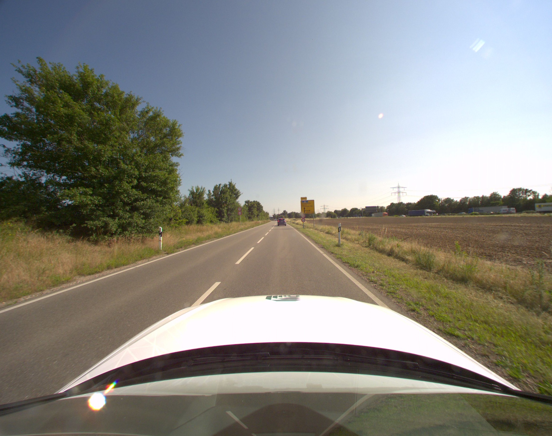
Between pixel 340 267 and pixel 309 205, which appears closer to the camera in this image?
pixel 340 267

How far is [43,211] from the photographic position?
8818mm

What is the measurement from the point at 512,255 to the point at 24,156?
858 inches

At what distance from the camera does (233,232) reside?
23.1 meters

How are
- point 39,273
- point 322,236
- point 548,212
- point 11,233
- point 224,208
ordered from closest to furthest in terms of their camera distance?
point 39,273
point 11,233
point 322,236
point 224,208
point 548,212

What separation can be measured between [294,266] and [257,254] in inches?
104

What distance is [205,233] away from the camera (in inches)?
699

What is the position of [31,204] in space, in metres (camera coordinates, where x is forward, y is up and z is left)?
(9.22, 0.53, 11.09)

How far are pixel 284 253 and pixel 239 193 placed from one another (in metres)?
30.0

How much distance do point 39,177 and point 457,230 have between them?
28.7 metres

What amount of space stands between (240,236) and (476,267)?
15261 mm

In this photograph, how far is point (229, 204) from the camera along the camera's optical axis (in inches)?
1295

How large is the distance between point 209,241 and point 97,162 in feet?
24.4

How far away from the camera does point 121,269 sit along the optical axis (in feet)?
21.3

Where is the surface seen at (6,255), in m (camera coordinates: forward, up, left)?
(4.92, -0.92, 6.52)

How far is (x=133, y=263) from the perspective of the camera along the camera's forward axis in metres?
7.89

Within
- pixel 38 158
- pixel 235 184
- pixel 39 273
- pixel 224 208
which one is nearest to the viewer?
pixel 39 273

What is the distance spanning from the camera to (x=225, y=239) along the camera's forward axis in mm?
15767

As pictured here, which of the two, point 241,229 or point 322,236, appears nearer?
point 322,236

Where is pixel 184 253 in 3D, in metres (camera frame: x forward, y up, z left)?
(9.55, -1.65, 4.41)

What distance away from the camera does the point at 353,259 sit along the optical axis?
23.4 ft

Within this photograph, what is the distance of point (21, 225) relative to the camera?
7.83m

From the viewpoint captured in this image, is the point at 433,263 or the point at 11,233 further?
the point at 11,233
